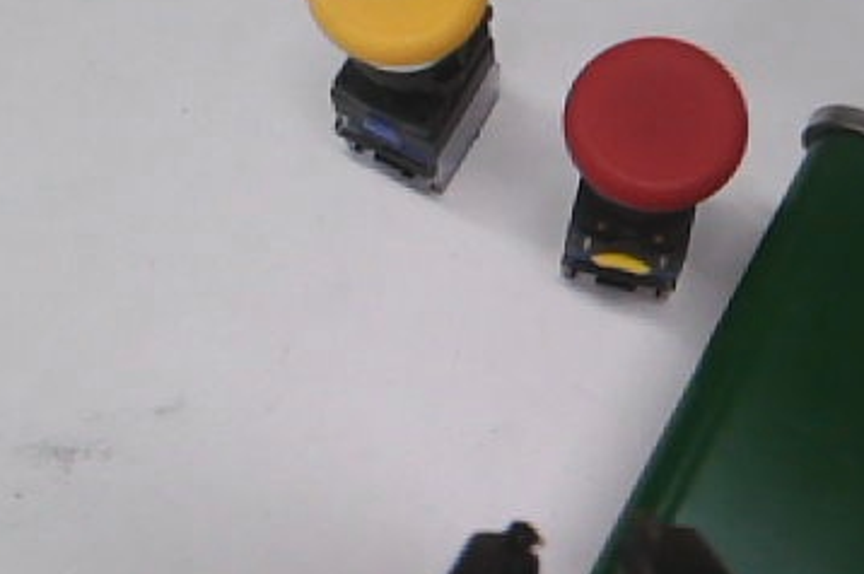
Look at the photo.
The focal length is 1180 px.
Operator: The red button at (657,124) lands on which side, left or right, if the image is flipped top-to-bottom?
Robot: right
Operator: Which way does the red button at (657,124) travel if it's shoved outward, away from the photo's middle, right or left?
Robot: right
